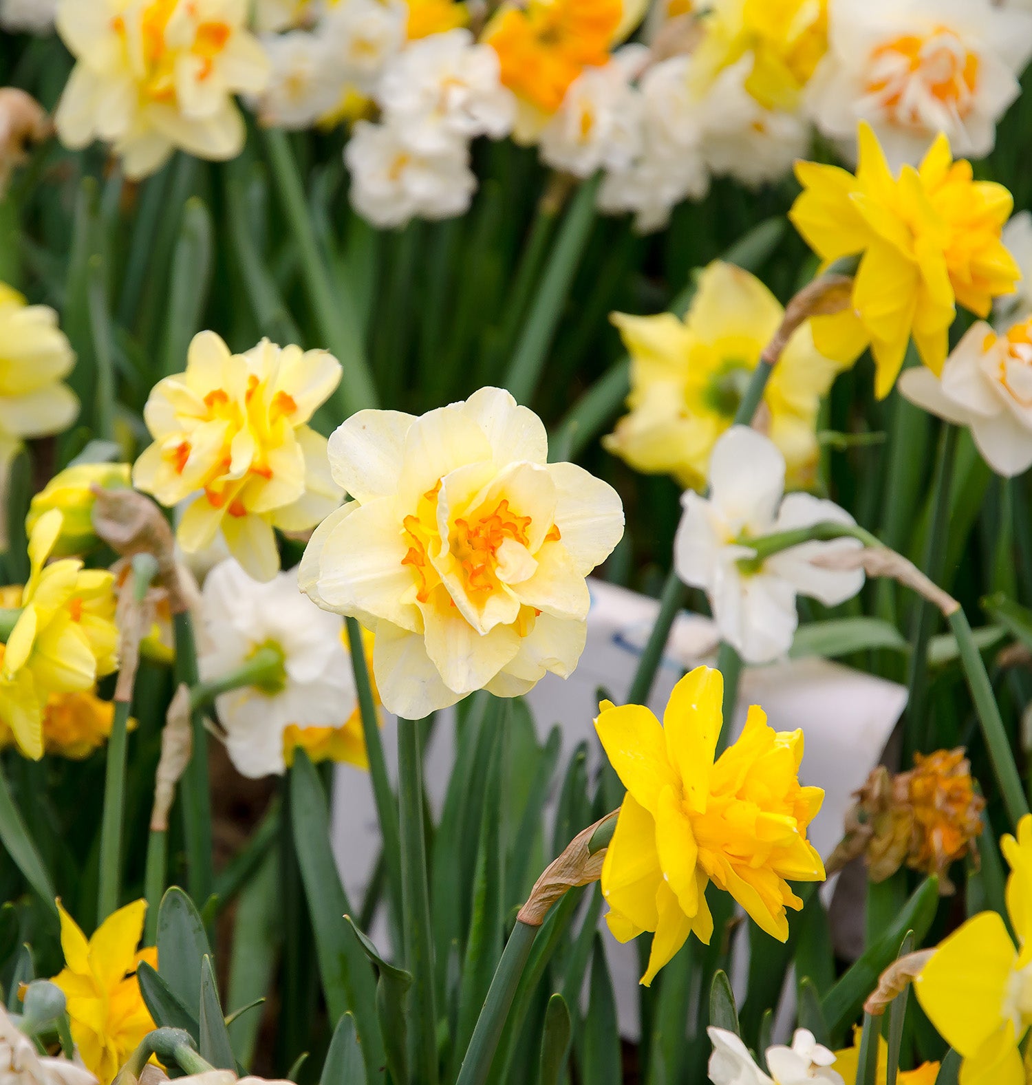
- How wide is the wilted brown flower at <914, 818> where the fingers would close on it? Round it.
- 5 centimeters
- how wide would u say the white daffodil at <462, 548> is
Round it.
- 8 centimeters
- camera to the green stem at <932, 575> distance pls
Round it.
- 64 centimeters
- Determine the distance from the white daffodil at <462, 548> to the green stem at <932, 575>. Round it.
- 26 centimeters
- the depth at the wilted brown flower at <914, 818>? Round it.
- 57 centimeters
